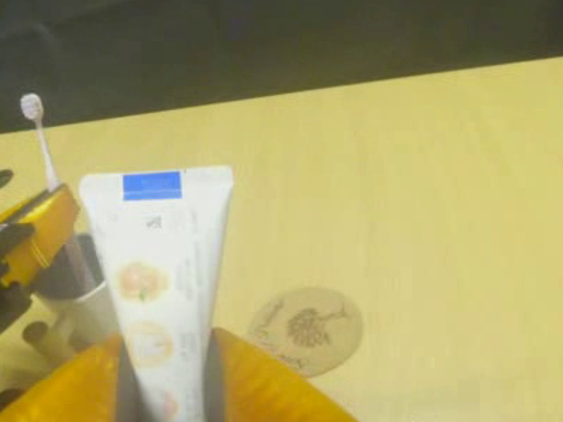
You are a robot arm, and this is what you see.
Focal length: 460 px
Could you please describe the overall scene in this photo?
A gripper with orange-yellow fingers holds a white tube above a light wooden table. To the left, another orange-yellow gripper is near a toothbrush standing in a cup, and a round brown coaster lies on the table. The background behind the table is dark.
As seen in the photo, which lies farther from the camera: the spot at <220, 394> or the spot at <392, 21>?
the spot at <392, 21>
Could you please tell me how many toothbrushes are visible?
Just one
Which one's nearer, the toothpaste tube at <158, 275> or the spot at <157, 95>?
the toothpaste tube at <158, 275>
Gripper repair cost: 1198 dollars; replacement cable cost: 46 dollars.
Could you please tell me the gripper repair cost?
The gripper repair cost is 1198 dollars.
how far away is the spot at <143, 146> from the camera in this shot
57.3 cm
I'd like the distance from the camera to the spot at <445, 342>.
30.8 cm
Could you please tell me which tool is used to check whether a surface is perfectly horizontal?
A spirit level
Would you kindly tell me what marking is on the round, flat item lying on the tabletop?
It has a dark printed design in the middle with some lettering around it.
